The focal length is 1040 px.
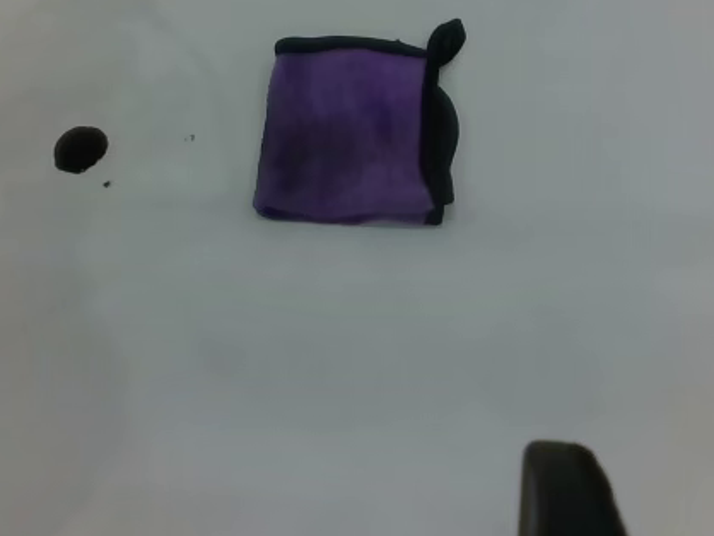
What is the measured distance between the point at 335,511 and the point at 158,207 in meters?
0.200

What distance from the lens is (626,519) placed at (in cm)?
48.1

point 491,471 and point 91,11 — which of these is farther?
point 91,11

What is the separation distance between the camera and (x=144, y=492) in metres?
0.501

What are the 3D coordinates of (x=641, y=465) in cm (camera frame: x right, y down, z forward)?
(13.2, 9.2, 49.4)

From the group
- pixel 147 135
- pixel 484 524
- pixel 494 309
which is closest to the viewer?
pixel 484 524

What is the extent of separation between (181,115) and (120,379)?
0.556ft

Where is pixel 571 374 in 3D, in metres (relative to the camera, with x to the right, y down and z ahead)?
(0.105, 0.052, 0.517)

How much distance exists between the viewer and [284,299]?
54.7cm

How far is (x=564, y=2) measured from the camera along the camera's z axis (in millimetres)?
637

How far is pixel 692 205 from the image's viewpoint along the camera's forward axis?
0.560m

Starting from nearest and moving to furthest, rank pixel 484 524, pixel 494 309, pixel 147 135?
1. pixel 484 524
2. pixel 494 309
3. pixel 147 135

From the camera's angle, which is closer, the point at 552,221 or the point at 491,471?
the point at 491,471

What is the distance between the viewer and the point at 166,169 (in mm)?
592

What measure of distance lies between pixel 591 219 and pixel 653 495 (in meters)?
0.150

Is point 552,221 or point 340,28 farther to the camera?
point 340,28

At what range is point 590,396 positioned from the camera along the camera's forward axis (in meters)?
0.511

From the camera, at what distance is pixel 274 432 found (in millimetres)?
511

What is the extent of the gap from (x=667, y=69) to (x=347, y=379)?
0.871ft

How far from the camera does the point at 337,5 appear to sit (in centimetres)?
64.7

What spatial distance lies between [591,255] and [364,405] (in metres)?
0.145

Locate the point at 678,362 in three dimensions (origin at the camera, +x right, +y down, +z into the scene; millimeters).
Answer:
(157, 46, 517)

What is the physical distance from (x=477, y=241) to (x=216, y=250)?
141 millimetres
